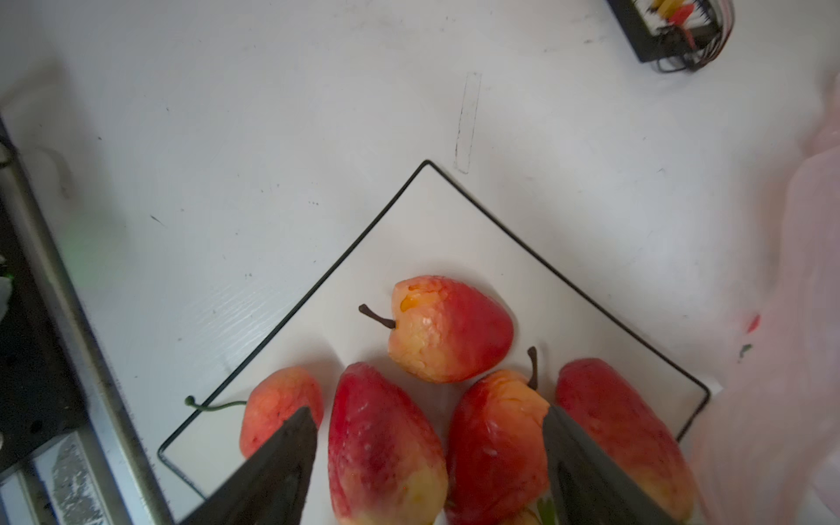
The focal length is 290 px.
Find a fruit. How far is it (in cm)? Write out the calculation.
Location: (386, 465)
Endpoints: (328, 444), (441, 444)
Size in pixels = 441 - 328 = 113 px
True size ≈ 4.8 cm
Depth = focal length × true size / size in pixels = 290 × 4.8 / 113 = 12.3 cm
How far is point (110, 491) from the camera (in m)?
0.163
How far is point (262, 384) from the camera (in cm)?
14.7
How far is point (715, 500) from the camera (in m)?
0.131
